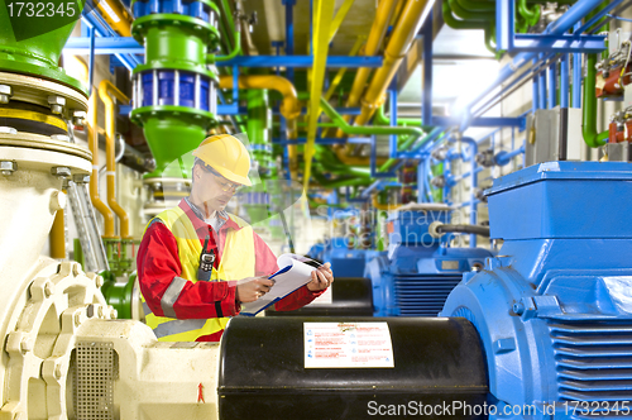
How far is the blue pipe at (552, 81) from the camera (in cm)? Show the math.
Endpoints: (552, 62), (552, 108)
Physical size ≈ 32.5 cm
Size in pixels = 108 - 62 = 46 px
Focal length ≈ 420 px
Depth = focal length · physical size / size in pixels = 420 · 32.5 / 46 = 296.7 cm
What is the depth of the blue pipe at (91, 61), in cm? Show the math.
Endpoints: (92, 26), (90, 96)
Physical size ≈ 39.7 cm
Size in pixels = √((92 - 90)² + (96 - 26)²) = 70 px
Depth = focal length · physical size / size in pixels = 420 · 39.7 / 70 = 238.2 cm
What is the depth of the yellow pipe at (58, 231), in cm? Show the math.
Endpoints: (57, 210), (59, 258)
Physical size ≈ 23.7 cm
Size in pixels = √((59 - 57)² + (258 - 210)²) = 48 px
Depth = focal length · physical size / size in pixels = 420 · 23.7 / 48 = 207.4 cm
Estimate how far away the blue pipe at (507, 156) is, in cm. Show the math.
Endpoints: (494, 160), (524, 152)
Physical size ≈ 30.4 cm
Size in pixels = √((524 - 494)² + (160 - 152)²) = 31 px
Depth = focal length · physical size / size in pixels = 420 · 30.4 / 31 = 411.9 cm
